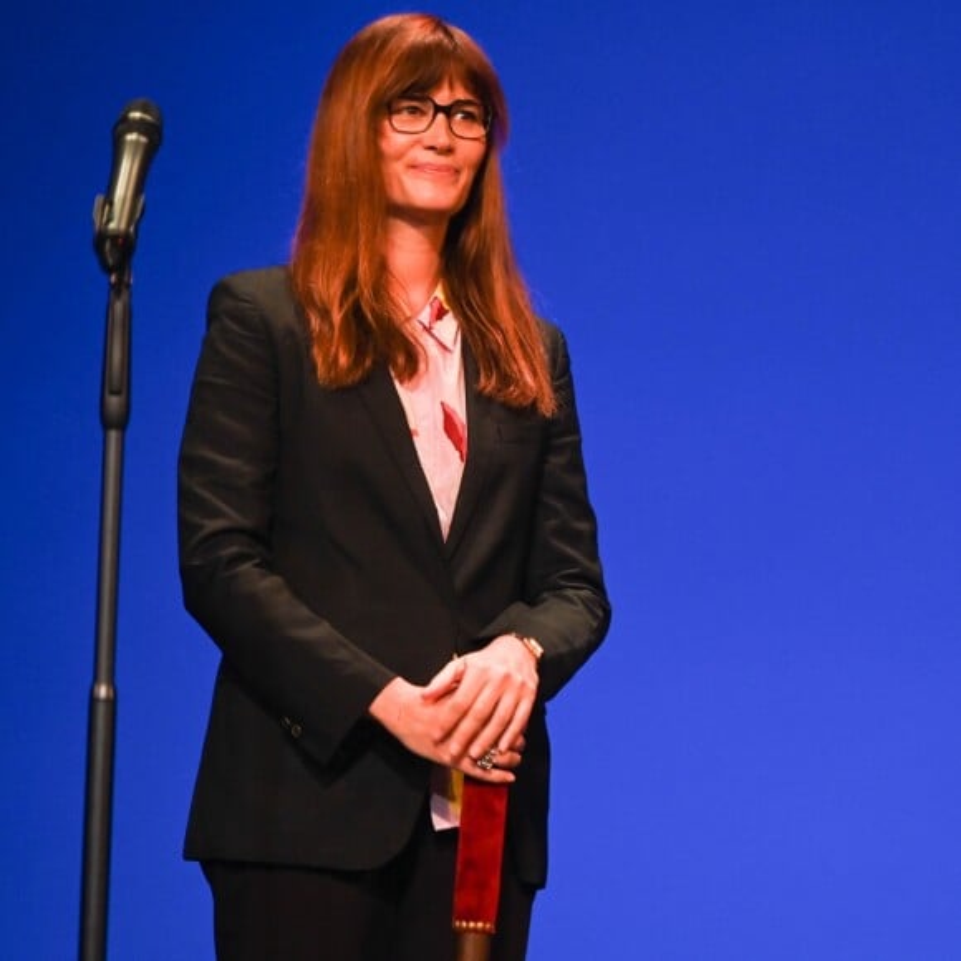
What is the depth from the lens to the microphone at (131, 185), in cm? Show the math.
Opposite edges: (147, 100), (103, 272)
Actual size across the view ≈ 19.5 cm
Apparent size = √((147 - 103)² + (272 - 100)²) = 178 px
Focal length ≈ 8450 px
Distance from the camera = focal length · actual size / apparent size = 8450 · 19.5 / 178 = 925.7 cm
